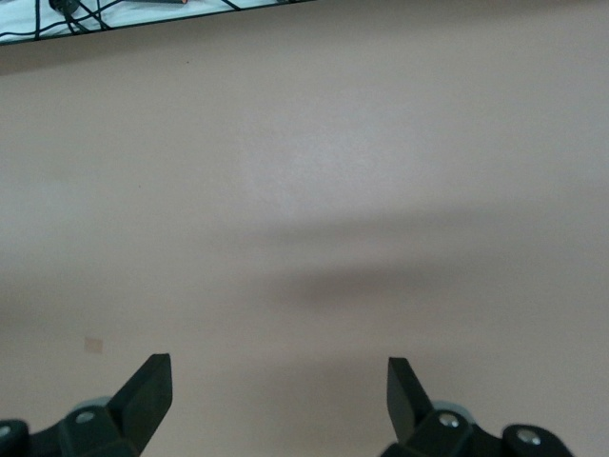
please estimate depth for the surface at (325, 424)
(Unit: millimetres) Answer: 550 millimetres
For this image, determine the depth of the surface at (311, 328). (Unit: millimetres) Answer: 535 millimetres
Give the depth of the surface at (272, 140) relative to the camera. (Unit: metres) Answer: 0.51 metres
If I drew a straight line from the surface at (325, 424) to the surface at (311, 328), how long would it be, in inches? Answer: 6 inches
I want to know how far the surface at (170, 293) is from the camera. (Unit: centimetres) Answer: 55 centimetres
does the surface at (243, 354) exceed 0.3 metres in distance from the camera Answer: yes
